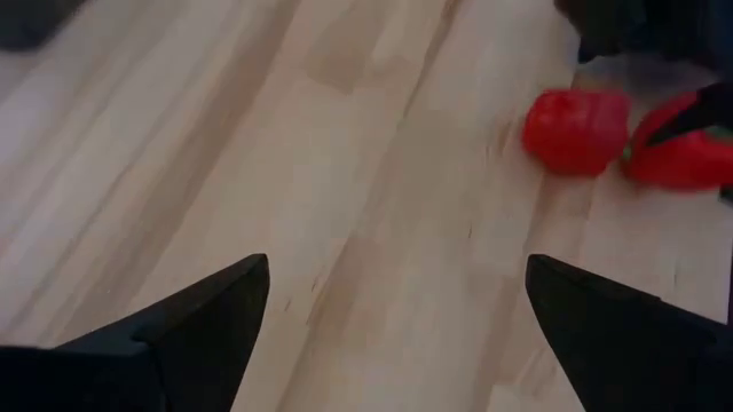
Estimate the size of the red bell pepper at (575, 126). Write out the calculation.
True size ≈ 6.8 cm
Endpoints: (572, 174), (578, 90)
Apparent size = sqrt((578 - 572)^2 + (174 - 90)^2) = 84 px
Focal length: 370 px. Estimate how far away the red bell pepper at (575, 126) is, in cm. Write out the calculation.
Distance from the camera = focal length * true size / apparent size = 370 * 6.8 / 84 = 30.0 cm
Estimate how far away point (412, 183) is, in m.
0.294
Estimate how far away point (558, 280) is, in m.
0.092
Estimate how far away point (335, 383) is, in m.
0.246
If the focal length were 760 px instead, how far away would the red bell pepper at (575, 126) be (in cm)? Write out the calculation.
Distance from the camera = focal length * true size / apparent size = 760 * 6.8 / 84 = 61.5 cm
